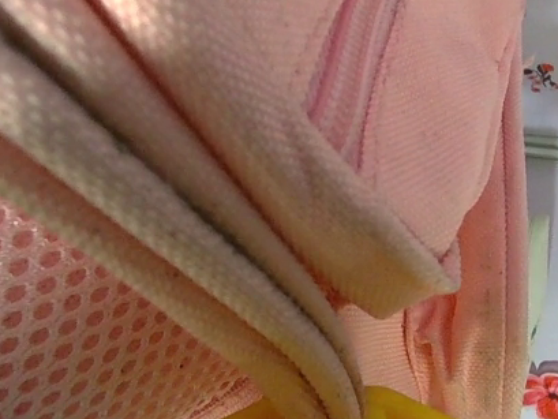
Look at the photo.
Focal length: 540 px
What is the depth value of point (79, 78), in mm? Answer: Its depth is about 53 mm.
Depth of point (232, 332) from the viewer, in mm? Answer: Its depth is about 66 mm.
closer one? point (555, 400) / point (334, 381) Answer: Pretty sure it's point (334, 381).
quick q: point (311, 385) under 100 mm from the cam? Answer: yes
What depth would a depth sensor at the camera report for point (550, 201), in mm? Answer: Maybe 788 mm.
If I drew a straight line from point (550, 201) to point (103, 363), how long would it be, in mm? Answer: About 832 mm apart.
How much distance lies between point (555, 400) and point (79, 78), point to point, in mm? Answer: My estimate is 812 mm.
